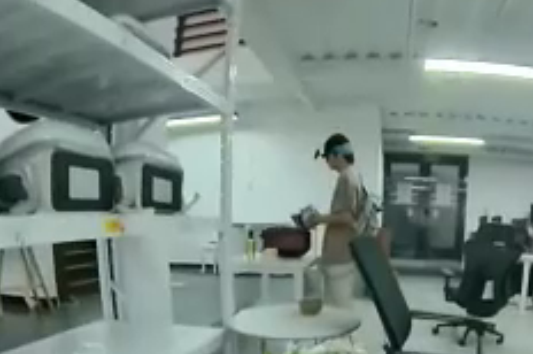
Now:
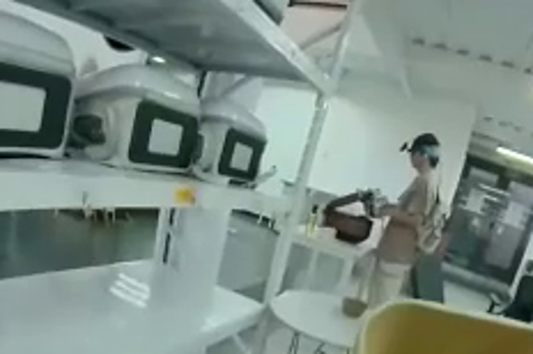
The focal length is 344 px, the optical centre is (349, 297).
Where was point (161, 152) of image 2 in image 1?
[83, 198]
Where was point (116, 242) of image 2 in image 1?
[65, 320]
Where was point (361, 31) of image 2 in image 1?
[248, 57]
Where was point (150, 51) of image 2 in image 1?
[55, 117]
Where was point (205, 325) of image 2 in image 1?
out of view
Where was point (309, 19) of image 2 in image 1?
[199, 63]
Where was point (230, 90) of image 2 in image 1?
[138, 135]
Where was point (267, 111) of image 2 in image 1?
[182, 162]
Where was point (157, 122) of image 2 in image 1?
[73, 170]
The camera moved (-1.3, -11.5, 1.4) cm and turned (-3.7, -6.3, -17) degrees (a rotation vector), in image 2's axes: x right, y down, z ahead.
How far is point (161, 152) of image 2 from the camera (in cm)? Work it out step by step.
Same point in image 1: (83, 198)
Lens distortion: too large to triangulate
Depth ≈ 76.0 cm
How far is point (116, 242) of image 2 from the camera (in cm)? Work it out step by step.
Same point in image 1: (65, 320)
Lens distortion: too large to triangulate
Depth ≈ 271.9 cm
